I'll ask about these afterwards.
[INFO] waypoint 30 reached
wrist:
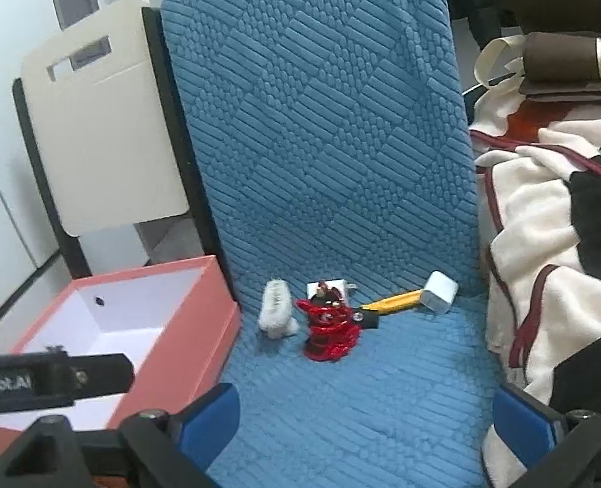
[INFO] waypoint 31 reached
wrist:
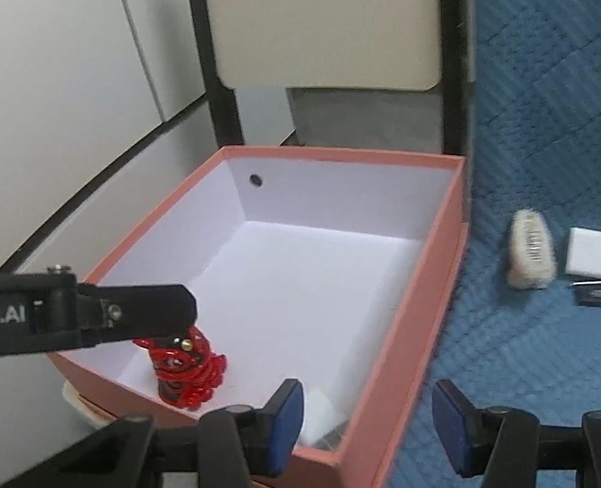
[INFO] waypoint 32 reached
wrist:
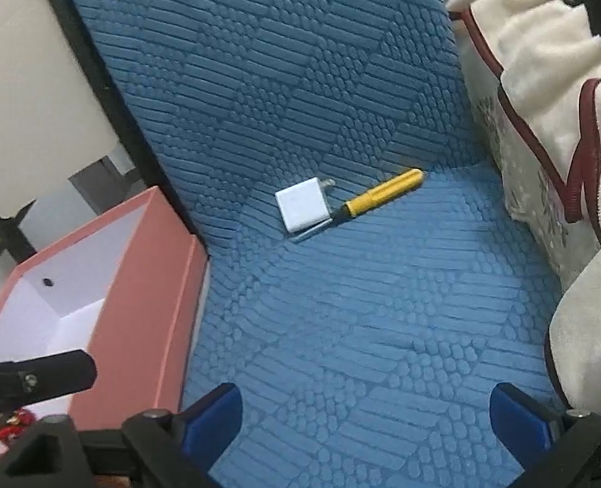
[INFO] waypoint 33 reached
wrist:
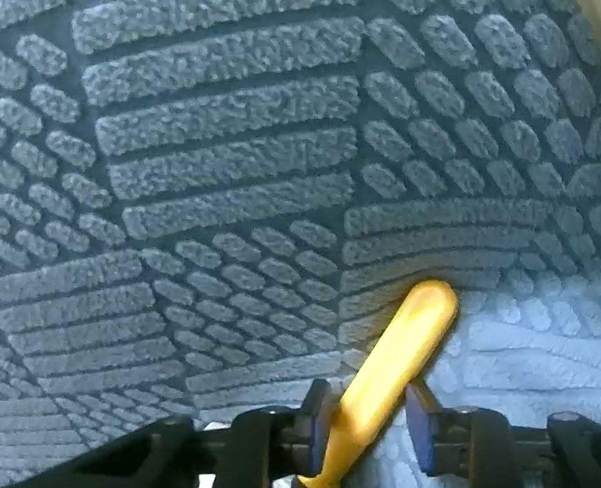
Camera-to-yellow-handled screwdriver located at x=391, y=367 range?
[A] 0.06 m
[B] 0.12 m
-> [B]
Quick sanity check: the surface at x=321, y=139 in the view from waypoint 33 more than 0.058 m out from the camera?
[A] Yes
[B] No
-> [A]
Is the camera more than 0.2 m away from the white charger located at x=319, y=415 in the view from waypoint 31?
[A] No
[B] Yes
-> [B]
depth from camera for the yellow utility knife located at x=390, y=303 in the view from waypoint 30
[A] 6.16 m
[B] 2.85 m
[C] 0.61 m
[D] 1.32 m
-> [C]
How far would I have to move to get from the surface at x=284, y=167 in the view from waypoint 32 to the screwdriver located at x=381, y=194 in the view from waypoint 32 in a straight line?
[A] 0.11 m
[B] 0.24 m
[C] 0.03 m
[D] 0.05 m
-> [A]
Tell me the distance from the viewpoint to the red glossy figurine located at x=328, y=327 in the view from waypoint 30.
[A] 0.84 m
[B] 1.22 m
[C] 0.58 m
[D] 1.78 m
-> [C]
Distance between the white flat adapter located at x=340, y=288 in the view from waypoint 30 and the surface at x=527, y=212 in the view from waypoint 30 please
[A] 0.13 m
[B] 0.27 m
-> [B]
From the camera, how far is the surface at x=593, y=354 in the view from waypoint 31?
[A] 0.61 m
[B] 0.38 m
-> [B]
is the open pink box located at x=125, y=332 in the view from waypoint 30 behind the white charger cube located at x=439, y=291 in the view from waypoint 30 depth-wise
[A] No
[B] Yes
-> [B]
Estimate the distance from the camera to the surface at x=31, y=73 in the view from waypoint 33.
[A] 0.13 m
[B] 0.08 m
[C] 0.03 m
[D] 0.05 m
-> [B]
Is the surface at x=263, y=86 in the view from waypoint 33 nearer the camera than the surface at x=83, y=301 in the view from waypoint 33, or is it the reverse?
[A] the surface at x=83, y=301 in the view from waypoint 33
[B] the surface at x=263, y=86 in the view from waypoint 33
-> [B]
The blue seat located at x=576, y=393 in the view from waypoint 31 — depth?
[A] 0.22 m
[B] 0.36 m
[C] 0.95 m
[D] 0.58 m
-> [B]
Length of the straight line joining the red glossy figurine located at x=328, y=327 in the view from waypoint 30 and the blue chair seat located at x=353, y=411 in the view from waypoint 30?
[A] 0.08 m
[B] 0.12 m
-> [B]
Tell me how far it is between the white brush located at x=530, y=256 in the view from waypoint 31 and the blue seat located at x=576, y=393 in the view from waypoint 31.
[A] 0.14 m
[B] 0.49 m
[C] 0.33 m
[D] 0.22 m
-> [A]
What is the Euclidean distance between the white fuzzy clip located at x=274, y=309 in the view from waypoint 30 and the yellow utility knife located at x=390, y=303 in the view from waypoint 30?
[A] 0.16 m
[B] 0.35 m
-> [A]
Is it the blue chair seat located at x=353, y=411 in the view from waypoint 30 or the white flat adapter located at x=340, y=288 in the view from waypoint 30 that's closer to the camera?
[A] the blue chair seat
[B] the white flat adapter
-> [A]
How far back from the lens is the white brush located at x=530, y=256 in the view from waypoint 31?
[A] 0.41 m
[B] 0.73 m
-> [A]
